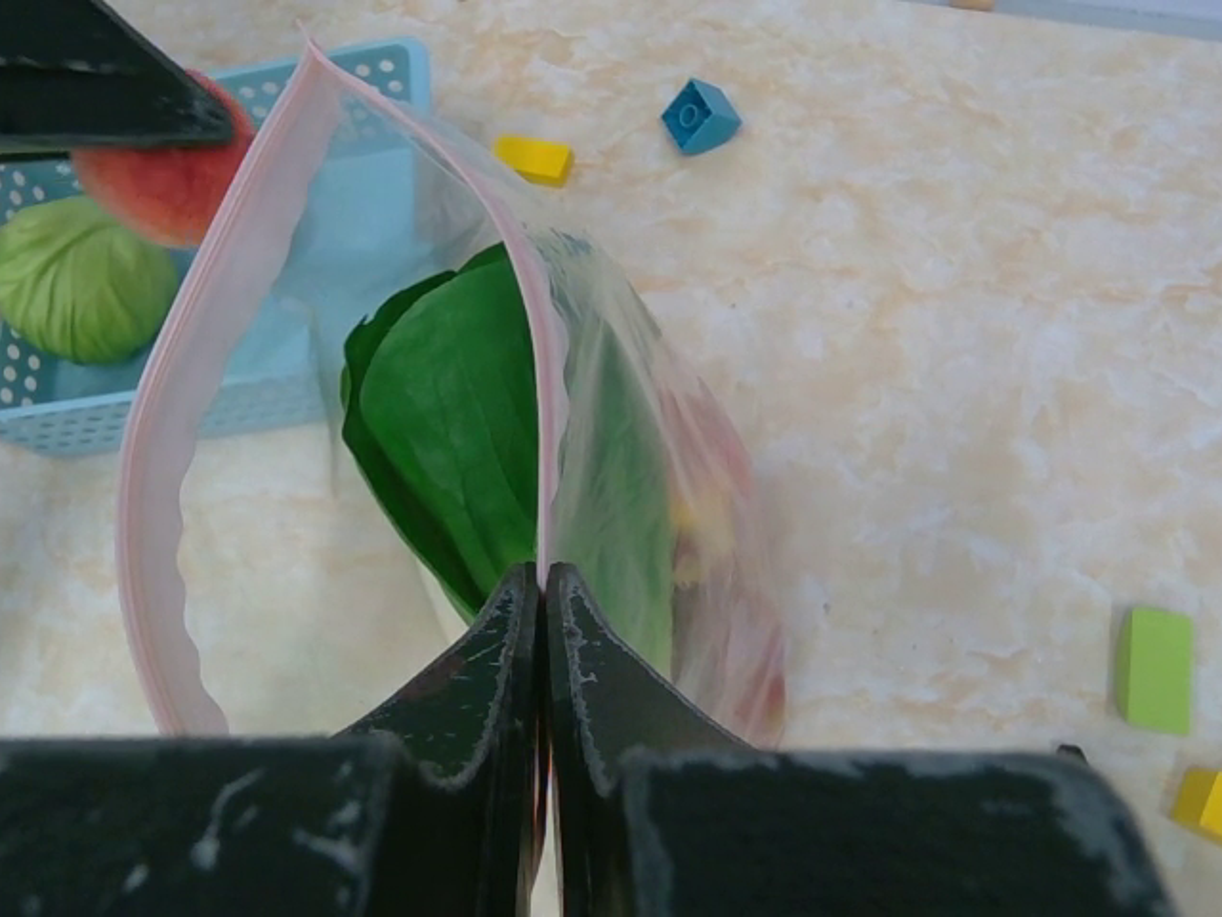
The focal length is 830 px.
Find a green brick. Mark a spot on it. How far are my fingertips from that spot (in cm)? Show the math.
Where the fingertips would meet: pixel (545, 578), depth ~ 14.9 cm
Green brick: pixel (1154, 639), depth ~ 38.0 cm
Ahead = object depth - fingertip depth = 38.0 - 14.9 = 23.1 cm
Right of the fingertips ~ 27.7 cm
Down from the fingertips ~ 6.1 cm
Straight-line distance = sqrt(ahead**2 + right**2 + down**2) = sqrt(23.1**2 + 27.7**2 + 6.1**2) = 36.6 cm
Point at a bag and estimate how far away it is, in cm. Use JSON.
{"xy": [300, 669], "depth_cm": 45.5}
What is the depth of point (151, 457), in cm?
16.4
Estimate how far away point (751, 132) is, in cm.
52.1
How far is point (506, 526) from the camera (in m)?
0.209
